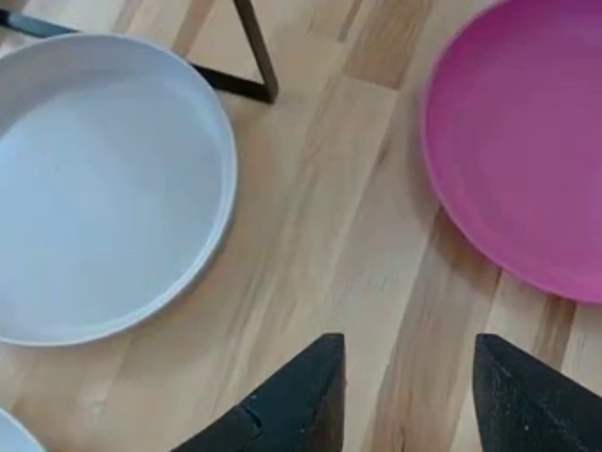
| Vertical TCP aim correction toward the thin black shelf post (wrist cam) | Up. |
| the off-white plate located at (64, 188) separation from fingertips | 299 mm. |
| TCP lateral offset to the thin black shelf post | 68 mm to the left. |
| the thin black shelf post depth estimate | 280 mm. |
